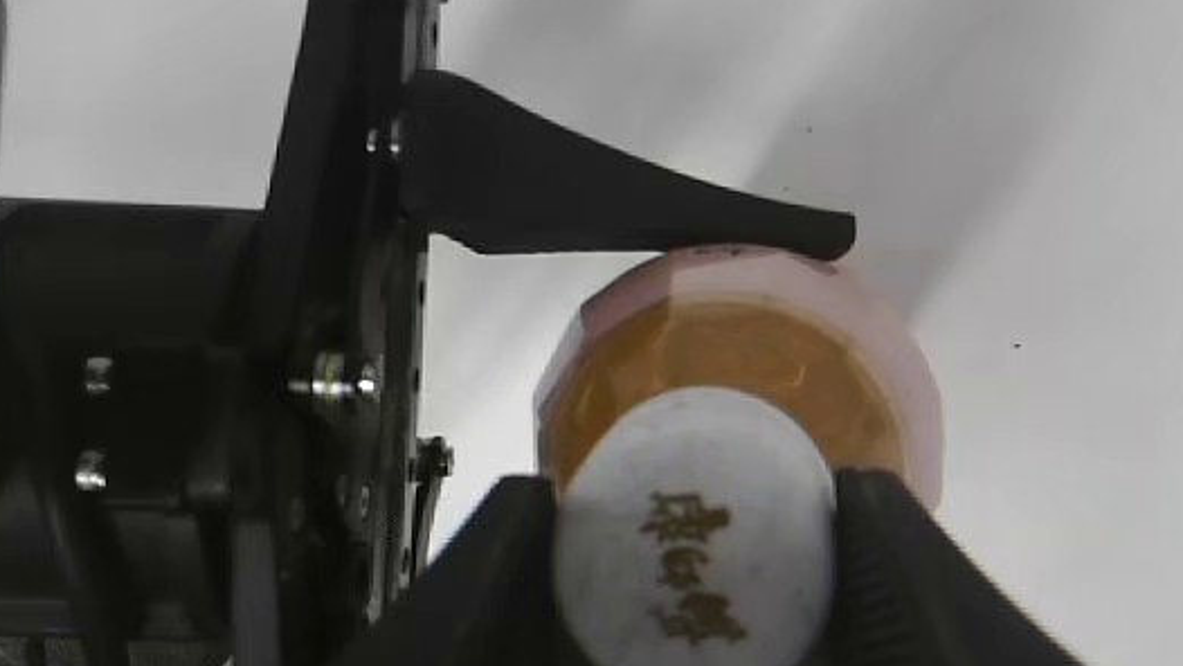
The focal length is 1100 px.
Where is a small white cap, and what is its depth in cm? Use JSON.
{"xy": [696, 514], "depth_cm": 10.9}
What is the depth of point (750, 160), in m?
0.326
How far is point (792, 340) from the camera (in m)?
0.152
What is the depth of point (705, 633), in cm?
10.9
